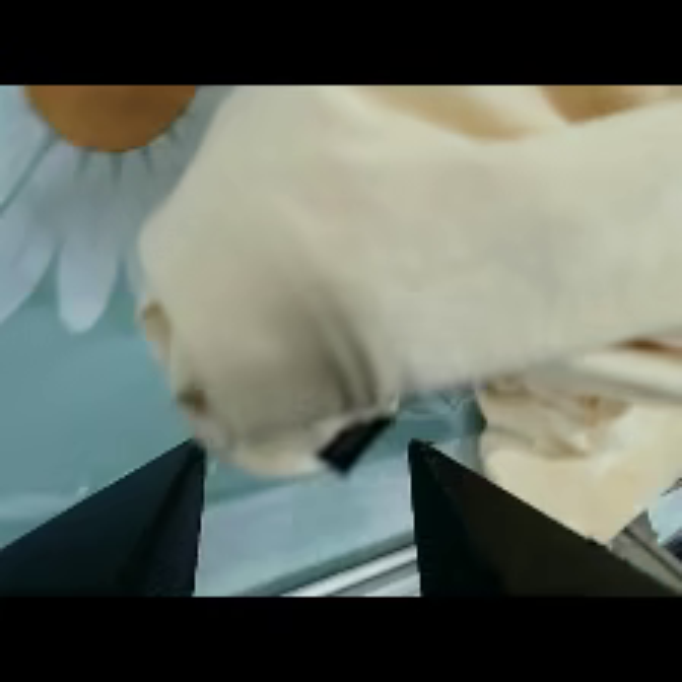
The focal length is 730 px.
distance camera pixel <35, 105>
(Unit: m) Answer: 0.157 metres
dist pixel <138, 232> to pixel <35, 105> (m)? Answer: 0.039 metres
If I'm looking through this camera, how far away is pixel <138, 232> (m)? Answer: 0.185 metres
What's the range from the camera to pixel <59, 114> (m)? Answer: 0.160 metres
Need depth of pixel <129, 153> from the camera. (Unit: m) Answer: 0.173 metres
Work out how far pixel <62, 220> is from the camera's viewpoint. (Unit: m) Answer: 0.174 metres
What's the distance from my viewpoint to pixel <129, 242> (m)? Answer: 0.185 metres
